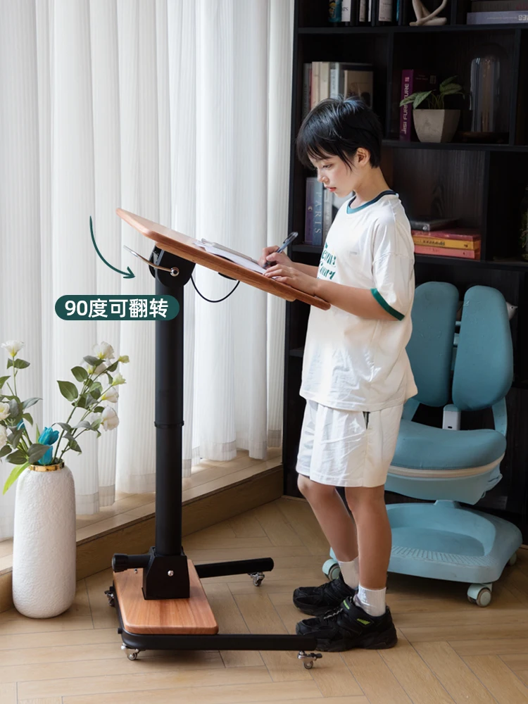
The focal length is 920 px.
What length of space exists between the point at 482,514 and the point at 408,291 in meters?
1.02

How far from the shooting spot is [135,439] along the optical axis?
269 cm

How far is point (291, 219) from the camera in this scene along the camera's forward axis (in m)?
2.94

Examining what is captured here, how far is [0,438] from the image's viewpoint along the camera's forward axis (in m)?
2.13

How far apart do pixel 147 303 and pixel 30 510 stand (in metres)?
0.57

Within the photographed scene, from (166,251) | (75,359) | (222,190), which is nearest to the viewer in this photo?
(166,251)

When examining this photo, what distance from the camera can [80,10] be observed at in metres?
2.30

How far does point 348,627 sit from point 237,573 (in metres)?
0.39

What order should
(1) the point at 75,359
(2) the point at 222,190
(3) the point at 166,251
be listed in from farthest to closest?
(2) the point at 222,190, (1) the point at 75,359, (3) the point at 166,251

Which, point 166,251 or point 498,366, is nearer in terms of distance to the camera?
point 166,251

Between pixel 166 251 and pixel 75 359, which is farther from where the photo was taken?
pixel 75 359

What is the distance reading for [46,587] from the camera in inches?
87.2

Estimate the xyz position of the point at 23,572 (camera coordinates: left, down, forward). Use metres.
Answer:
(0.58, 0.53, 2.21)

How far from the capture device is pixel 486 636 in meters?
2.24

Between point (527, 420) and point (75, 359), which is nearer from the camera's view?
point (75, 359)

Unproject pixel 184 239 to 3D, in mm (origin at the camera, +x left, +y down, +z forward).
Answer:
(172, -242, 1976)

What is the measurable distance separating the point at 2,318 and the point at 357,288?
0.90m

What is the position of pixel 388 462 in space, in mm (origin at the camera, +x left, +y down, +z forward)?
(-283, 251, 2086)

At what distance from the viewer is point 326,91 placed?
2838 millimetres

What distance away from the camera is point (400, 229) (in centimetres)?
198

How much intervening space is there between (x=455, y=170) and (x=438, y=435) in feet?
3.00

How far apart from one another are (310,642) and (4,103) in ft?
4.72

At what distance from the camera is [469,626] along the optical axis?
2.29 metres
